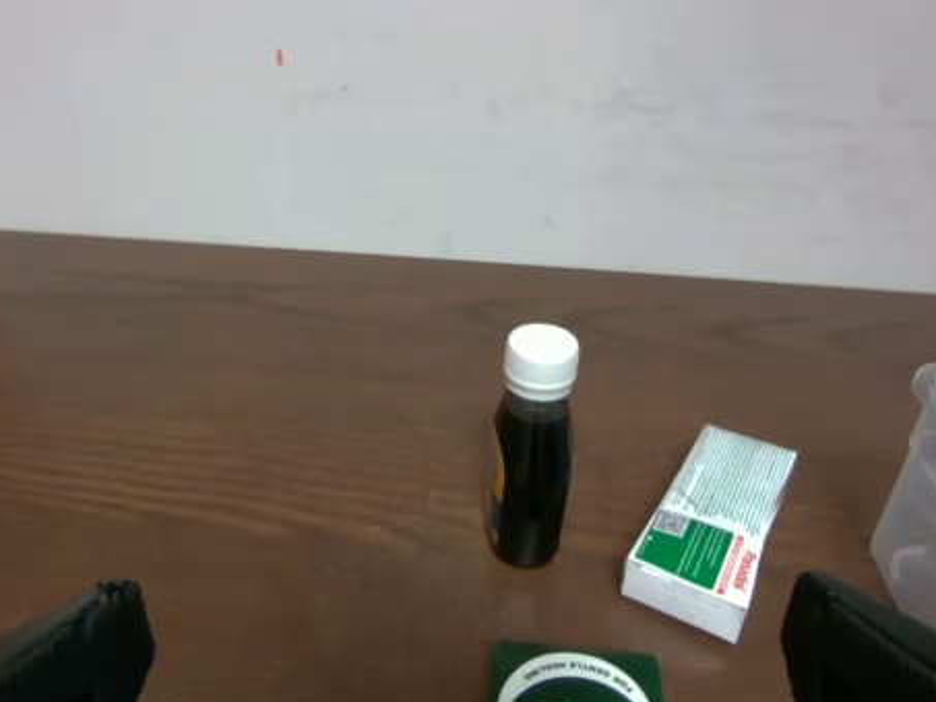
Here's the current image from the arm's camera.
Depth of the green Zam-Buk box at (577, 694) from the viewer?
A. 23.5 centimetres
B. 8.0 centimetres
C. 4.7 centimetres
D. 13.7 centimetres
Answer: A
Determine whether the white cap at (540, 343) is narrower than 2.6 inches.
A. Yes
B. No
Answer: A
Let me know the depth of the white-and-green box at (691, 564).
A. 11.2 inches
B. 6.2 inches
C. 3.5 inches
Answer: A
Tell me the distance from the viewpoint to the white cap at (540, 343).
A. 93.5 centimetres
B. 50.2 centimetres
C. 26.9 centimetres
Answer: C
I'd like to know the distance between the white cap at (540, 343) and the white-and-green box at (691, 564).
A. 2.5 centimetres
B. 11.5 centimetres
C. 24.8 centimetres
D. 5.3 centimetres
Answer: B
